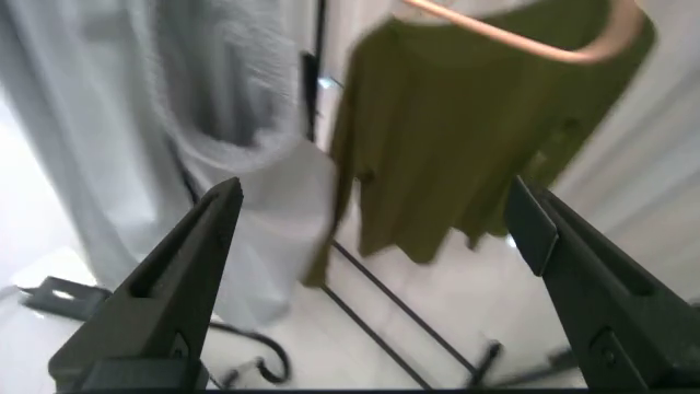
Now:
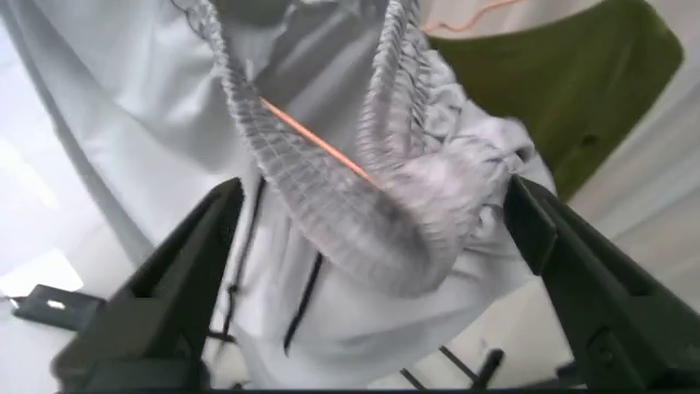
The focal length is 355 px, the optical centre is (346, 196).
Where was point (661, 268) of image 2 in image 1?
out of view
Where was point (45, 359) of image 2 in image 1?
[50, 349]
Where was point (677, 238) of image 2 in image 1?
out of view
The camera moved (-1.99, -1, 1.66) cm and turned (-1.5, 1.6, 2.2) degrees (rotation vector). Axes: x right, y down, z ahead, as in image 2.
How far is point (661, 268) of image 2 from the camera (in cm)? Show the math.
Same point in image 1: out of view, so can't triangulate
Depth by eye ≈ 112.8 cm
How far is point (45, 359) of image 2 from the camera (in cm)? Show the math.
Same point in image 1: (50, 349)
Lens distortion: small
With the camera's turn undone = (50, 349) rotated by (1.5, -1.6, -2.2) degrees = (42, 353)
Parallax in y = 353 − 359 = -6 px, too small to triangulate
Depth by eye ≈ 91.6 cm
